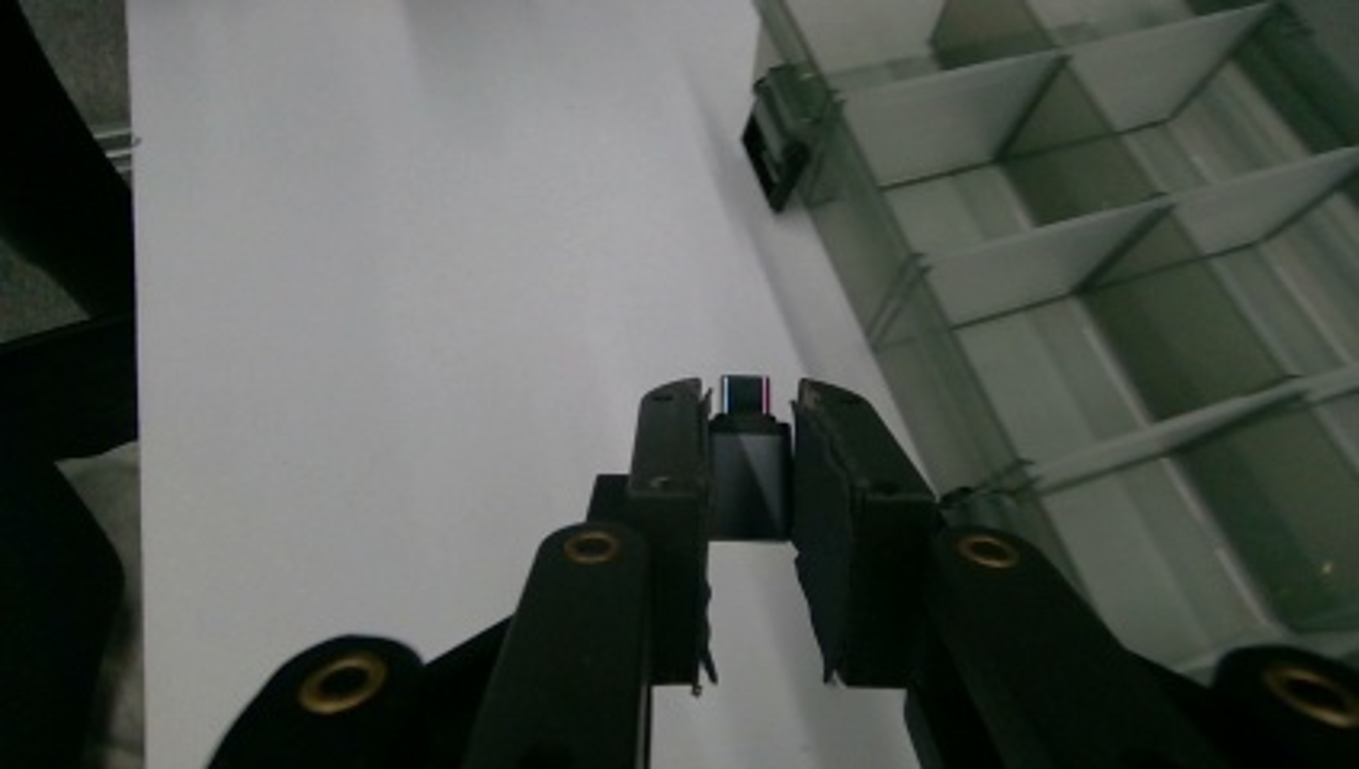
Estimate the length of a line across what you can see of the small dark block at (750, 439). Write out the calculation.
Real span ~ 2.1 cm
Opposite edges: (750, 376), (750, 539)
Span in the image = 539 - 376 = 163 px
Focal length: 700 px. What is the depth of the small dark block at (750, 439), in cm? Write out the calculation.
Distance from the camera = focal length * real span / span in the image = 700 * 2.1 / 163 = 9.0 cm
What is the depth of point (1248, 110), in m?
0.21
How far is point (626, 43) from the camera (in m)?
0.23
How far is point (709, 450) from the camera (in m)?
0.09
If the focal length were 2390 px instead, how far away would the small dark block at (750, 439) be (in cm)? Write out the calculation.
Distance from the camera = focal length * real span / span in the image = 2390 * 2.1 / 163 = 30.8 cm
